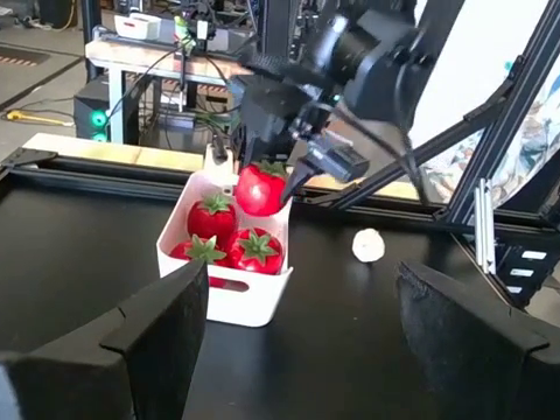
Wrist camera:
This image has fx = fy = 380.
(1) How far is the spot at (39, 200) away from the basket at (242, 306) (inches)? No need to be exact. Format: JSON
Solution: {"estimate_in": 14}
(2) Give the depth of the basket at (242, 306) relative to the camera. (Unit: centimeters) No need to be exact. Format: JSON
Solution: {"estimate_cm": 39}
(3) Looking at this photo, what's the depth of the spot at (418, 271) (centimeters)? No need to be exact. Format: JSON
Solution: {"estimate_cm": 9}
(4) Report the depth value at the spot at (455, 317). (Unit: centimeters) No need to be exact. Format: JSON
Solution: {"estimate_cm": 8}
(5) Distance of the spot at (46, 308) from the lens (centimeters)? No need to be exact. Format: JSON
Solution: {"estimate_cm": 37}
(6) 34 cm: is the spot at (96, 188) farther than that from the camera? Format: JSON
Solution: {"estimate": true}
